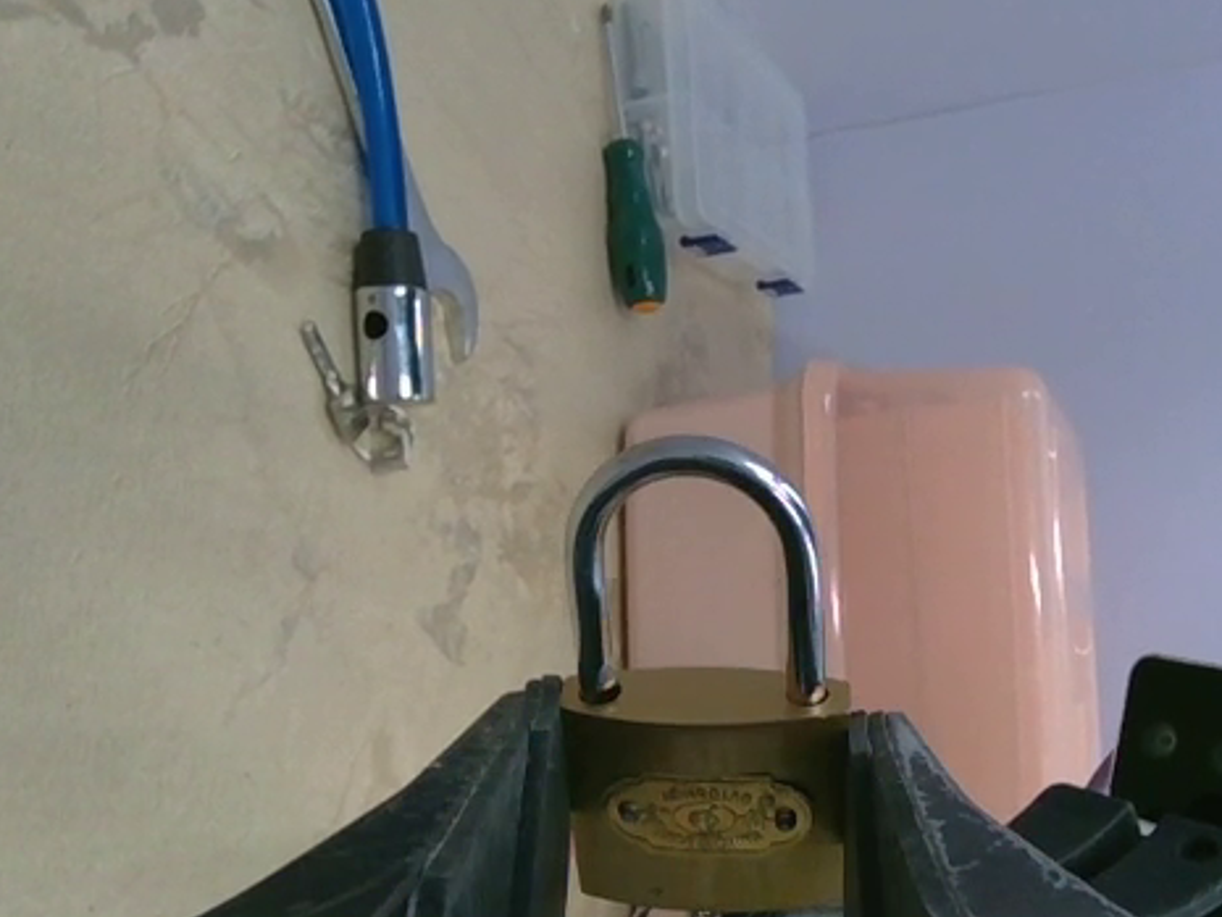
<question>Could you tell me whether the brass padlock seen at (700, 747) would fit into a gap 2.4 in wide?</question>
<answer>yes</answer>
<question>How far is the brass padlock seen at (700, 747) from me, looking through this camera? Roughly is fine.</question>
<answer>13 cm</answer>
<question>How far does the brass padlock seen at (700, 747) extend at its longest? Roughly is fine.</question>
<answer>5 cm</answer>
